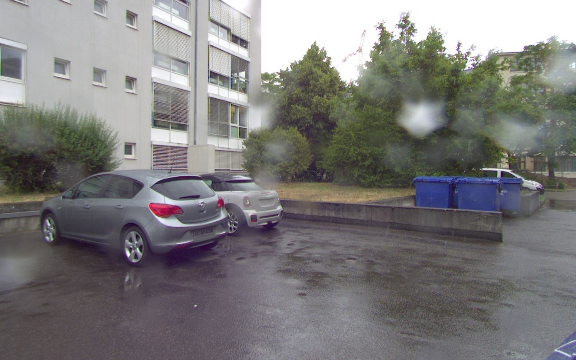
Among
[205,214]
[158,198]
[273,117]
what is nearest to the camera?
[158,198]

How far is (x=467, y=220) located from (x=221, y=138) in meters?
17.8

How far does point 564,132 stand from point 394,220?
124ft

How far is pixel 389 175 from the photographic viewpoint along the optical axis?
18099mm

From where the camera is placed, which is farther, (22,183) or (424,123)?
(424,123)

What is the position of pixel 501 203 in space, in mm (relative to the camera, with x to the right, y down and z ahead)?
(6513, 672, 12281)

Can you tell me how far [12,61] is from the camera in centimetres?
1505

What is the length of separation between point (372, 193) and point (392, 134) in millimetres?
4083

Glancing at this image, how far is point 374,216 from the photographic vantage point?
31.2 feet

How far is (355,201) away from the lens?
34.3ft

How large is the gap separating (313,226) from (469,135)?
36.0ft

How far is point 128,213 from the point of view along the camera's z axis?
5.97 m

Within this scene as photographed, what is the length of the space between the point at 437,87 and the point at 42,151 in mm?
14630

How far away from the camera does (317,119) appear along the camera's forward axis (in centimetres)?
3736

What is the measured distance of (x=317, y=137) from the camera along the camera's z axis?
114ft

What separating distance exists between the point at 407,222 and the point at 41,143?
31.1 feet

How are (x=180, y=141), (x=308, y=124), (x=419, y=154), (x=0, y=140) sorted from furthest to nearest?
(x=308, y=124) > (x=180, y=141) > (x=419, y=154) > (x=0, y=140)

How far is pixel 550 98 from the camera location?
3855 cm

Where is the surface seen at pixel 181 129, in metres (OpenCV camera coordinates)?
(-6.19, -2.82, 21.73)

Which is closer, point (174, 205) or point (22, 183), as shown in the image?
point (174, 205)

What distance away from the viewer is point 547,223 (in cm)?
1215

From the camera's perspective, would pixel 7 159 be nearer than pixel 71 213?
No

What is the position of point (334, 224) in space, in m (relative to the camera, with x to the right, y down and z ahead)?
(1.14, 1.07, 9.77)
